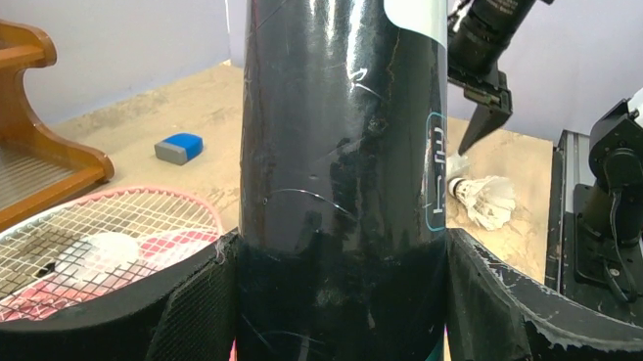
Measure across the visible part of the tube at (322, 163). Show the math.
Actual span ≈ 5.6 cm
Endpoints: (241, 163), (443, 163)
Span in the image = 443 − 241 = 202 px
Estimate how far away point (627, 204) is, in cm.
44.2
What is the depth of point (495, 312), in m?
0.095
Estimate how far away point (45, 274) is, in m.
0.351
